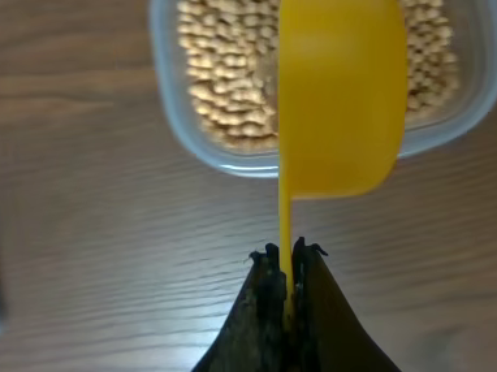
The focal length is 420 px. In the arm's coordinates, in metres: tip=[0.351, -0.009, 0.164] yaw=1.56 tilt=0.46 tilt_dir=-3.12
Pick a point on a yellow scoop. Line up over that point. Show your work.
Yellow scoop: at (341, 60)
Where the gripper would land: (281, 199)
Error right in the image ≈ 0.014 m
Error up in the image ≈ 0.051 m
Image right, in the arm's axes = (cos(yaw), sin(yaw)) = (cos(1.56), sin(1.56)) = (0.011, 1.000)
Image up, in the arm's axes = (-sin(yaw), cos(yaw)) = (-1.000, 0.011)
Move = error right × image right + error up × image up = 0.014 × (0.011, 1.000) + 0.051 × (-1.000, 0.011) = (-0.051, 0.015) m
Goal = tip + move = (0.351, -0.009) + (-0.051, 0.015) = (0.300, 0.006) m
Distance to move = √((-0.051)² + 0.015²) = 0.053 m
Already lined up (within 0.02 m)? 0.053 ≥ 0.02, so no
